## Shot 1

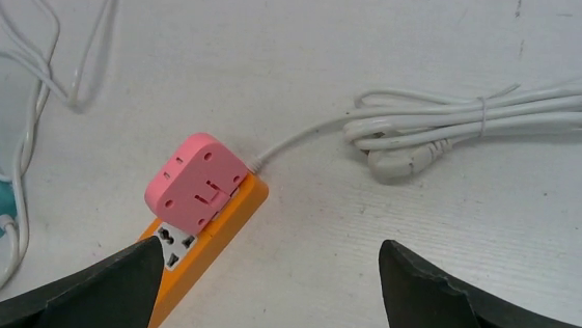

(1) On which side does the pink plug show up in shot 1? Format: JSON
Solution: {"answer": "left"}
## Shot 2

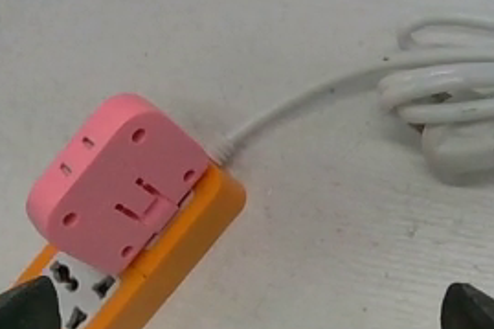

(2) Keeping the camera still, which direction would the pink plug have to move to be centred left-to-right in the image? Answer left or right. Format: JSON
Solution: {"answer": "right"}
